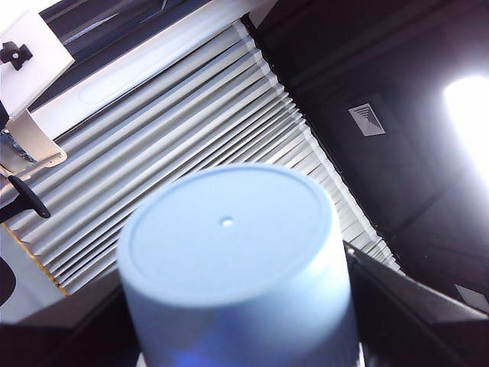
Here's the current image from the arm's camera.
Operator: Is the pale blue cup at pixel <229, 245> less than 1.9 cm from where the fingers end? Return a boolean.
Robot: False
